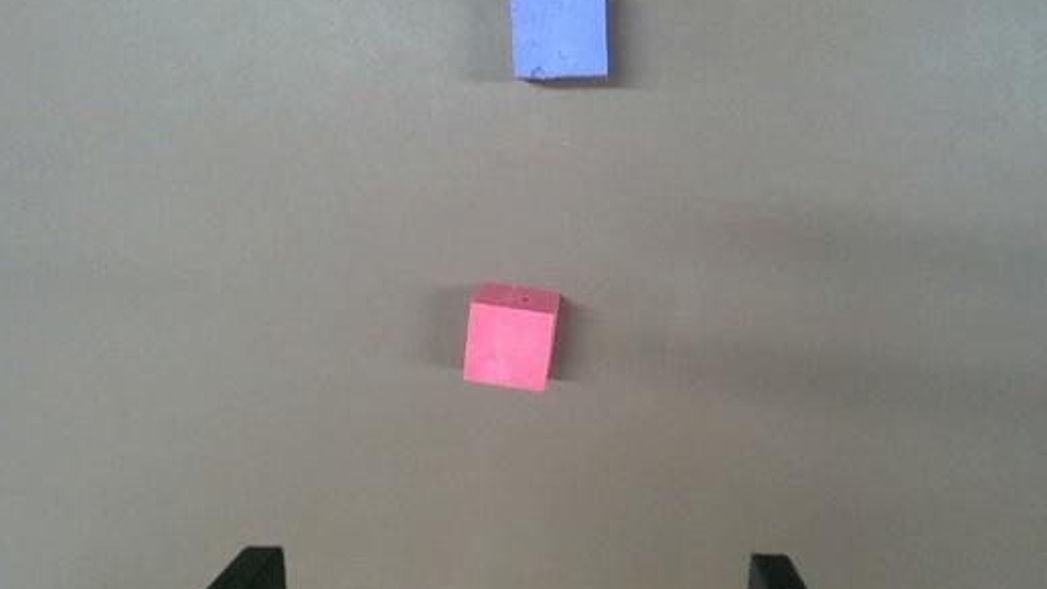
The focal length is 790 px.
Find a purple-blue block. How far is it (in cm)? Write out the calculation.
Pixel: (557, 15)
Edges: (513, 31), (606, 28)
Size in pixels = √((606 - 513)² + (31 - 28)²) = 93 px
Real size ≈ 6.0 cm
Distance from the camera = focal length · real size / size in pixels = 790 · 6.0 / 93 = 51.0 cm
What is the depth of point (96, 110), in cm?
58.9
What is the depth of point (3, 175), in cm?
60.5
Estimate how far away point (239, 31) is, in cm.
57.1
